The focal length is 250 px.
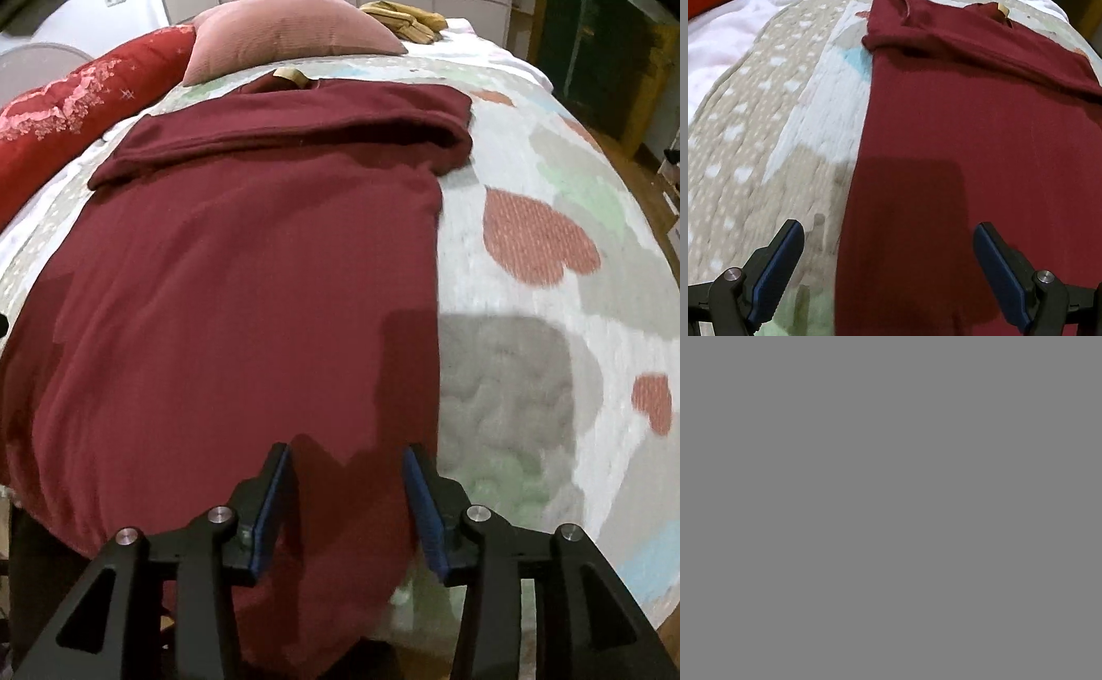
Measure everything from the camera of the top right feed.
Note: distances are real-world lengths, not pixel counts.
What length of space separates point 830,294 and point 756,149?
113mm

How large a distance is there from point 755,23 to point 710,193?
24.4cm

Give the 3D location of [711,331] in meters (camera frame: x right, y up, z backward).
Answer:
(-0.109, -0.099, -0.095)

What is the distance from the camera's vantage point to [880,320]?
12.2cm

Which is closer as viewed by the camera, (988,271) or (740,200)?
(988,271)

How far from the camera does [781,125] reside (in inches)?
7.07

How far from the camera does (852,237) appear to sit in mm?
142

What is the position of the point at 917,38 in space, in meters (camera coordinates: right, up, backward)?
(0.023, 0.131, -0.231)

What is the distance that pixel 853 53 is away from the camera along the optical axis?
251 millimetres

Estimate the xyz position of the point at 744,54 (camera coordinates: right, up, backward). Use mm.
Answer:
(-163, 123, -217)

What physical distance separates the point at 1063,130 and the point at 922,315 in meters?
0.233

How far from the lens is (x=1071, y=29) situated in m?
0.519

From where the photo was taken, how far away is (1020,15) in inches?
18.05

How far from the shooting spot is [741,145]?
16.2 centimetres

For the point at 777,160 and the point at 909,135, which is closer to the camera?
the point at 777,160

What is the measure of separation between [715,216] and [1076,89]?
1.362 feet

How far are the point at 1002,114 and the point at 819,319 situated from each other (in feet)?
0.747

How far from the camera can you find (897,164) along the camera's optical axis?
174mm

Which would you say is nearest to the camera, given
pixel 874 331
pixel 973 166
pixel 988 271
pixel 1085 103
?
pixel 988 271

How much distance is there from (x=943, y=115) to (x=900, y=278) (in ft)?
0.445

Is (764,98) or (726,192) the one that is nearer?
(726,192)

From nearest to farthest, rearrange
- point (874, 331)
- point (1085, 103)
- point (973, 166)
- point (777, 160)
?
point (874, 331)
point (777, 160)
point (973, 166)
point (1085, 103)

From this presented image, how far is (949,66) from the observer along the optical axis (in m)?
0.248
